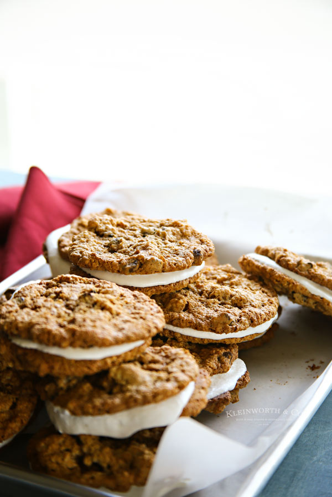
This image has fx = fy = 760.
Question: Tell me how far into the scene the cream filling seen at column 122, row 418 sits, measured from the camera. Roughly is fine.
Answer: 0.39 meters

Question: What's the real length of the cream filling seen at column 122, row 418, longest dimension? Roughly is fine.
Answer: 0.07 meters

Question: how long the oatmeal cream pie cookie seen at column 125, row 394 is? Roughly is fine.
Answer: 0.08 meters

